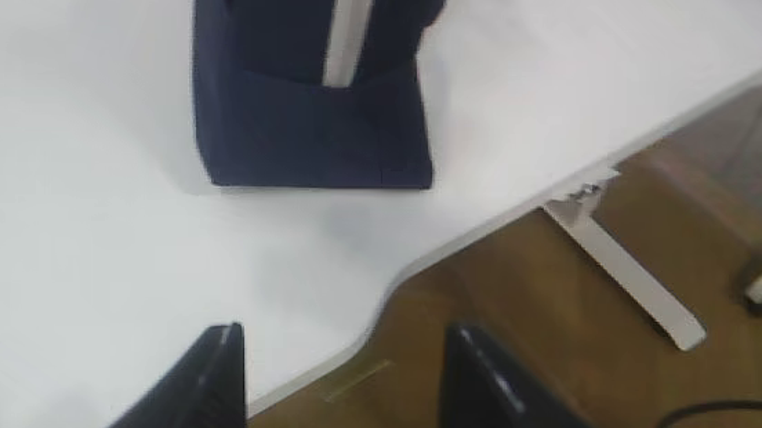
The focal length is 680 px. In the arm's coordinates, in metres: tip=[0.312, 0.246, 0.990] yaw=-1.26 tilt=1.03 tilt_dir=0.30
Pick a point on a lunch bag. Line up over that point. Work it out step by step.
Lunch bag: at (305, 91)
Spot straight below the gripper: below the image
Offset right in the image ≈ -0.015 m
Offset up in the image ≈ 0.193 m
Image right, in the arm's axes = (cos(yaw), sin(yaw)) = (cos(-1.26), sin(-1.26)) = (0.306, -0.952)
Image up, in the arm's axes = (-sin(yaw), cos(yaw)) = (0.952, 0.306)
Move = offset right · image right + offset up · image up = -0.015 · (0.306, -0.952) + 0.193 · (0.952, 0.306) = (0.179, 0.073) m
Target = tip + move = (0.312, 0.246) + (0.179, 0.073) = (0.491, 0.319) m
Distance to move = √(0.179² + 0.073²) = 0.193 m
Lined up before moving (within 0.02 m)? 0.193 ≥ 0.02, so no
